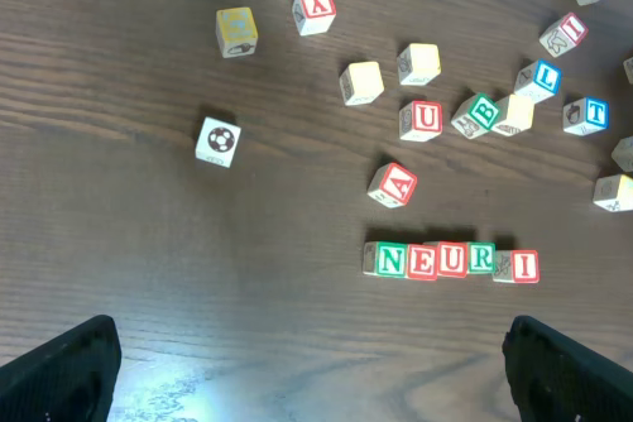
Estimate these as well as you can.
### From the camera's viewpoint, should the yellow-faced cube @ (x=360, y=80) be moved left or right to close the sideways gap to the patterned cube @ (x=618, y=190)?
Right

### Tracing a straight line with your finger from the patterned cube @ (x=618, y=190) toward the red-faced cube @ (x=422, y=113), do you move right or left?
Left

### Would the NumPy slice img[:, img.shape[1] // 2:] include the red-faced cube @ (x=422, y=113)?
Yes

